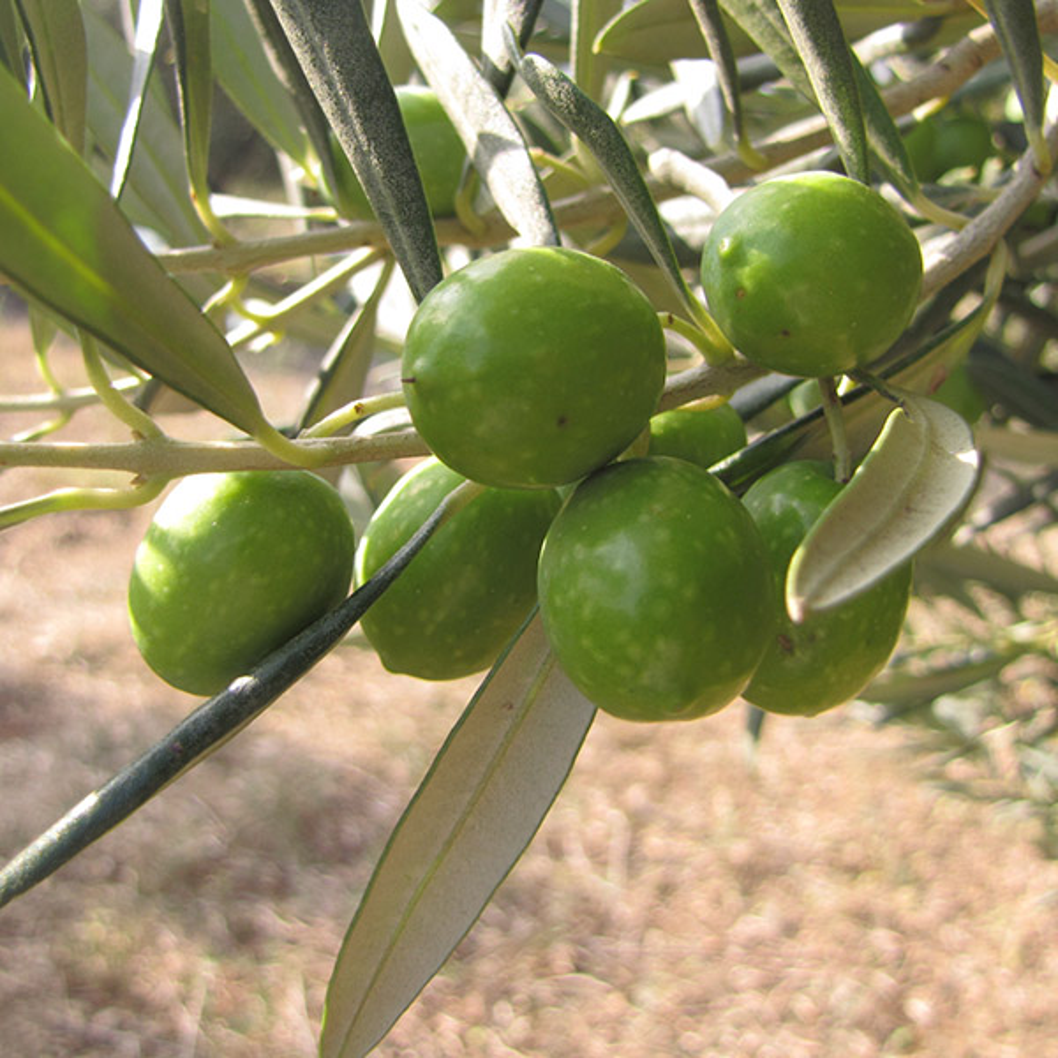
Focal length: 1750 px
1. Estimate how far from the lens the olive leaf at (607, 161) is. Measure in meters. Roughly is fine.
0.14 meters
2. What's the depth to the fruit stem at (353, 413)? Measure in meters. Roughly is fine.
0.15 meters
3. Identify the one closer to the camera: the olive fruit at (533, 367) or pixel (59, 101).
the olive fruit at (533, 367)
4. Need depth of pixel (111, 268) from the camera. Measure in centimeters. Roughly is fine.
13 centimeters
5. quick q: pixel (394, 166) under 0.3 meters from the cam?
yep
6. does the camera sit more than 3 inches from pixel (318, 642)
yep
